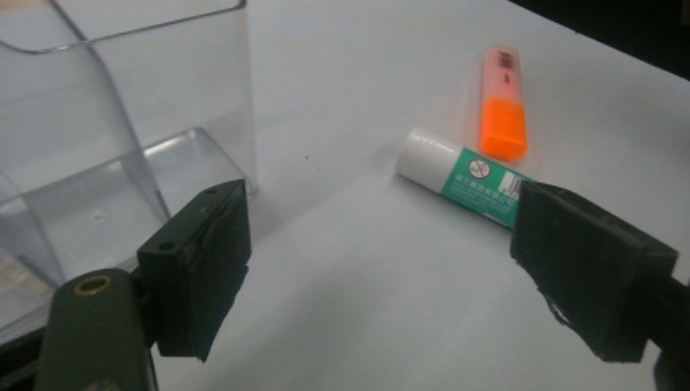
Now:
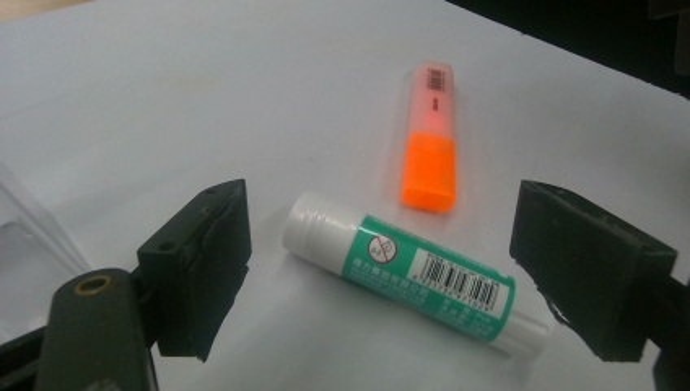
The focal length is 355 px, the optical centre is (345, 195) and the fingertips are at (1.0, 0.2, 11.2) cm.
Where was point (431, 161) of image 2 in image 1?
[506, 120]
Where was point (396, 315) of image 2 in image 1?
[480, 226]
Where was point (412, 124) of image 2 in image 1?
[487, 92]
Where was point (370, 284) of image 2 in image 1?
[466, 196]
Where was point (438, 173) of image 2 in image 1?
[512, 128]
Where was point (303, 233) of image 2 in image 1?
[417, 153]
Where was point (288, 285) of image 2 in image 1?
[396, 197]
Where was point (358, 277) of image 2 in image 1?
[457, 191]
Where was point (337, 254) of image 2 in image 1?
[442, 172]
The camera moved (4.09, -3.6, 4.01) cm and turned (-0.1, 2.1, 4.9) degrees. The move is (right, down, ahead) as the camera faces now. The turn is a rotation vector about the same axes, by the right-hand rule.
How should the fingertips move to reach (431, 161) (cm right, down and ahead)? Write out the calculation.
Match in image 1: (506, 120)
Lens distortion: small
Without the rotation = (506, 120) rotated by (0.1, -2.1, -4.9) degrees = (484, 108)
Parallax in x = 484 - 431 = 53 px
Pixels from centre = 484 - 345 = 139 px
Depth = (focal length * move right - pixels from centre * move ahead) / parallax = (355 * 4.09 - 139 * 4.01) / 53 = (1451.95 - 557.39) / 53 = 894.56 / 53 = 16.9 cm
Right of the camera = (x - centre x) * depth / focal length = (431 - 345) * 16.9 / 355 = 4.1 cm
Down from the camera = (y - centre y) * depth / focal length = (161 - 195) * 16.9 / 355 = -1.6 cm
From the fingertips = (right, down, depth) - fingertips = (4.1, -1.6, 16.9) - (1.0, 0.2, 11.2) = (3.1, -1.8, 5.7) cm
Would the fingertips close on that exact spot? no
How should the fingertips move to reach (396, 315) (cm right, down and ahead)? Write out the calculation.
Match in image 1: (480, 226)
Lens distortion: small
Without the rotation = (480, 226) rotated by (0.1, -2.1, -4.9) degrees = (467, 214)
Parallax in y = 214 - 315 = -101 px
Pixels from centre = 214 - 195 = 19 px
Depth = (focal length * move down - pixels from centre * move ahead) / parallax = (355 * (-3.6) - 19 * 4.01) / (-101) = (-1278 - 76.19) / (-101) = -1354.19 / (-101) = 13.4 cm
Right of the camera = (x - centre x) * depth / focal length = (396 - 345) * 13.4 / 355 = 1.9 cm
Down from the camera = (y - centre y) * depth / focal length = (315 - 195) * 13.4 / 355 = 4.5 cm
From the fingertips = (right, down, depth) - fingertips = (1.9, 4.5, 13.4) - (1.0, 0.2, 11.2) = (0.9, 4.3, 2.2) cm
Would the fingertips close on that exact spot? no
